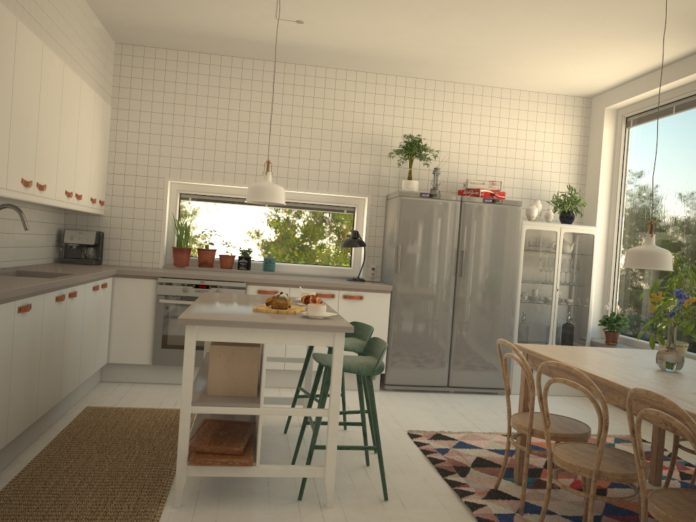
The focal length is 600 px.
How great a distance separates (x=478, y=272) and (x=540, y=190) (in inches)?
49.6

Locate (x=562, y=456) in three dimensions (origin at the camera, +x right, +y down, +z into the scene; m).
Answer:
(0.90, 0.84, 2.52)

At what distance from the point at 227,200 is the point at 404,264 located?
179cm

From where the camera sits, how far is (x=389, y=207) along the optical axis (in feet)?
18.3

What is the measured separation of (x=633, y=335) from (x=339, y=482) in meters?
3.50

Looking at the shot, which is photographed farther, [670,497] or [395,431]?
[395,431]

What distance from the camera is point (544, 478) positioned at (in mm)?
3381

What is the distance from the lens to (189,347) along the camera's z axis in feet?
8.89

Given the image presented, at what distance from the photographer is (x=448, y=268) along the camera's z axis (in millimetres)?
5317

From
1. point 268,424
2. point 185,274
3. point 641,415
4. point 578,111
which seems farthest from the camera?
point 578,111

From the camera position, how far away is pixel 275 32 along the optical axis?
15.8ft

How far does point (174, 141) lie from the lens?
5434 mm

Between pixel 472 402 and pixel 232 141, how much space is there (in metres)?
3.14

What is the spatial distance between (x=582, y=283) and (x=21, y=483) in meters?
4.68

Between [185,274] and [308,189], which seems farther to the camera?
[308,189]

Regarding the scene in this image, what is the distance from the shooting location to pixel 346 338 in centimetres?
382

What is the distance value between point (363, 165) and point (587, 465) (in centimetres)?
379

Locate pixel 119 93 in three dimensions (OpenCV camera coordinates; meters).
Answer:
(-2.02, -1.45, 5.35)

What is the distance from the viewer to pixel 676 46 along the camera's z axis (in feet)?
14.8

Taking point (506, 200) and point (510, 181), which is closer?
point (506, 200)

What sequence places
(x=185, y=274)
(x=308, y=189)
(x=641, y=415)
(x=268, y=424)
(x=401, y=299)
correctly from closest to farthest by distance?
(x=641, y=415) → (x=268, y=424) → (x=185, y=274) → (x=401, y=299) → (x=308, y=189)

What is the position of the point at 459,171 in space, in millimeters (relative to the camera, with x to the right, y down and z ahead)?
(1078, -824, 5849)

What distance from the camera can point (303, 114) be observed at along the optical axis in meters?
5.60
